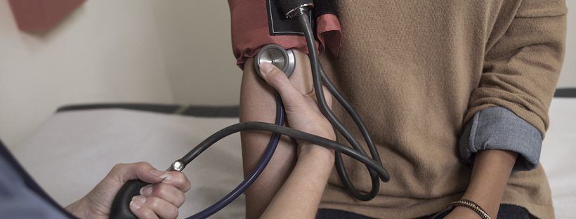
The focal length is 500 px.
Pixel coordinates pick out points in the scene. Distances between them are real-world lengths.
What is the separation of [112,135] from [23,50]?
32cm

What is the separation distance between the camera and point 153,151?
127 centimetres

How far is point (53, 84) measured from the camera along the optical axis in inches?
56.9

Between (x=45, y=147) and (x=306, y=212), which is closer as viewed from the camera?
(x=306, y=212)

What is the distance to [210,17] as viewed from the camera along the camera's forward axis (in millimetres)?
1428

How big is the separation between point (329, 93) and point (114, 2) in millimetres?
881

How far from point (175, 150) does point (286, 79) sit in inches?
25.6

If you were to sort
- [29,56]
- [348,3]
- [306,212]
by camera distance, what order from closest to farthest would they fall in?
[306,212] < [348,3] < [29,56]

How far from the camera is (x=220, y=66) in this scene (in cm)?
155

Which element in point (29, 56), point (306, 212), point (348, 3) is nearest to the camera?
point (306, 212)

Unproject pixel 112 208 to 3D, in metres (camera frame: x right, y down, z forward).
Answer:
(-0.23, 0.13, 0.65)

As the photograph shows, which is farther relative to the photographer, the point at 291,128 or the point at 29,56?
the point at 29,56

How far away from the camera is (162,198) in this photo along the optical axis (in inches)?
25.1

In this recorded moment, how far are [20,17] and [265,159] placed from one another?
793mm

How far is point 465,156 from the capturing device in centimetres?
83

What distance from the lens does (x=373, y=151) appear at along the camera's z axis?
0.76 meters

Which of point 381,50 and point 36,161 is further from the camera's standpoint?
point 36,161

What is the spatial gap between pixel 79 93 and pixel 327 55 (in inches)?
41.1

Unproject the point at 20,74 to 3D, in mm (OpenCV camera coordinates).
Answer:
(-658, -86, 1223)

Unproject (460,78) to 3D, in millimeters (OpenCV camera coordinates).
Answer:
(280, -51, 805)

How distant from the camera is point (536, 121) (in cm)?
78

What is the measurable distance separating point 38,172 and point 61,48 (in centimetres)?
34

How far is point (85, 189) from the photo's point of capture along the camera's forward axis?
1.17 meters
